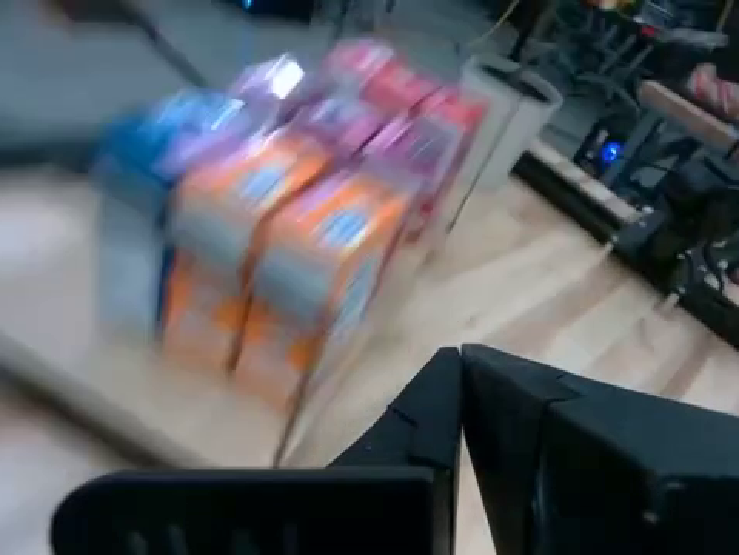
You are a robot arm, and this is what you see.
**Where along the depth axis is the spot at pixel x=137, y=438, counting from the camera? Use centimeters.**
Depth: 28.1cm.

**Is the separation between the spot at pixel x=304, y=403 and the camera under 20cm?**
no

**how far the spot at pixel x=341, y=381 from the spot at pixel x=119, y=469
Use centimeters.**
Estimated: 16.7cm.

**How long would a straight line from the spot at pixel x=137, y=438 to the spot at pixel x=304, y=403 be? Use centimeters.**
Approximately 9.5cm.

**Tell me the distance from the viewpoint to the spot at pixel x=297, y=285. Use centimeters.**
27.4cm.

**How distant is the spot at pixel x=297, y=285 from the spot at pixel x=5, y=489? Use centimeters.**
Close to 19.3cm.

